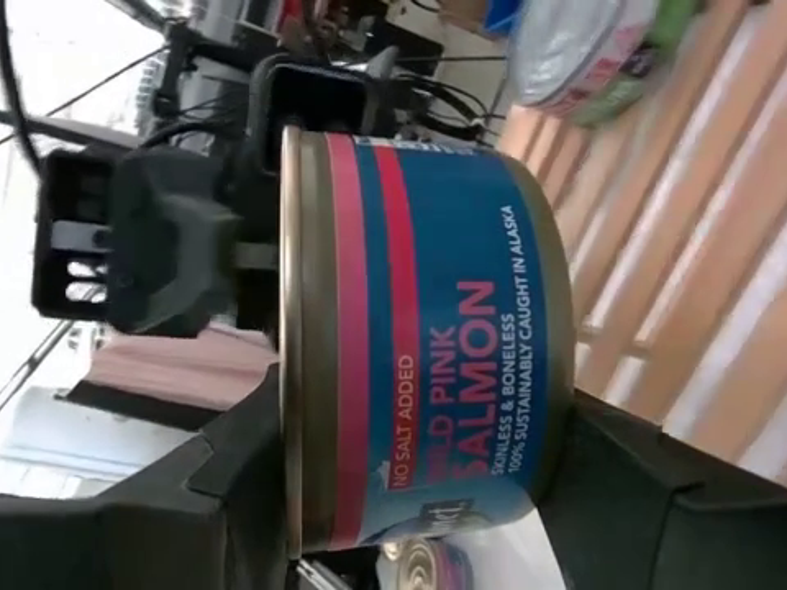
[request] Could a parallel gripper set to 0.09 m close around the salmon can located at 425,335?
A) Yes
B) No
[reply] A) Yes
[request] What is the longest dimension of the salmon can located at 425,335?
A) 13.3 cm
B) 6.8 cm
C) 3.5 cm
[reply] B) 6.8 cm
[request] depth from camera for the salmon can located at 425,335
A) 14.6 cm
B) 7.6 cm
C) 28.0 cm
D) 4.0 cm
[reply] B) 7.6 cm
